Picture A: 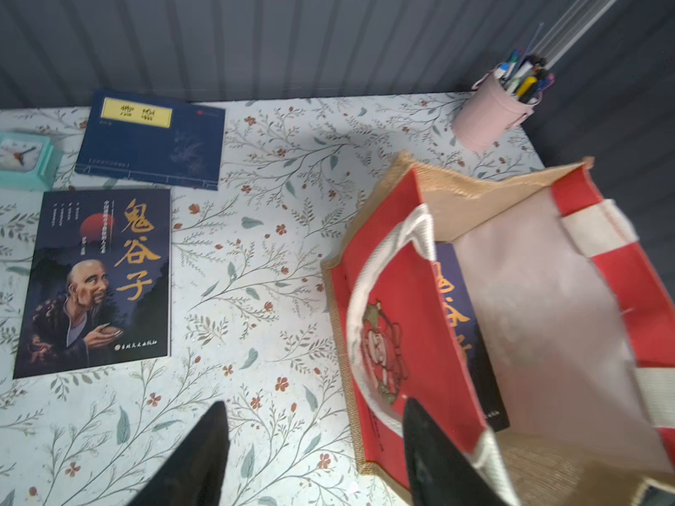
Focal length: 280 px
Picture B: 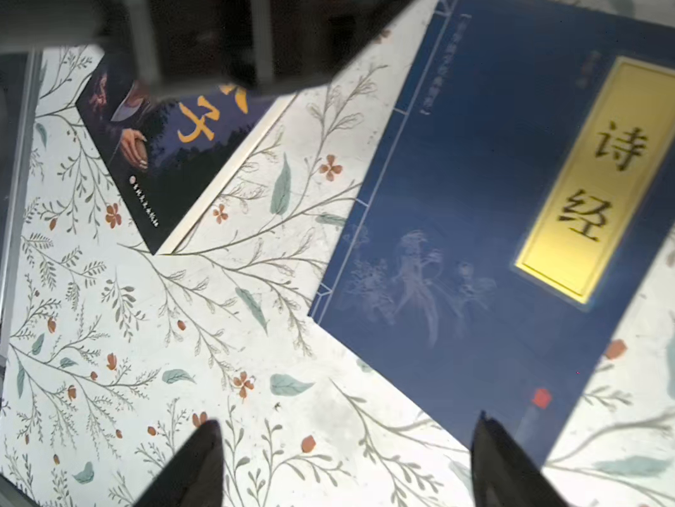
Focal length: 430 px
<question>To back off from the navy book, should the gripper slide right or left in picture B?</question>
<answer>left</answer>
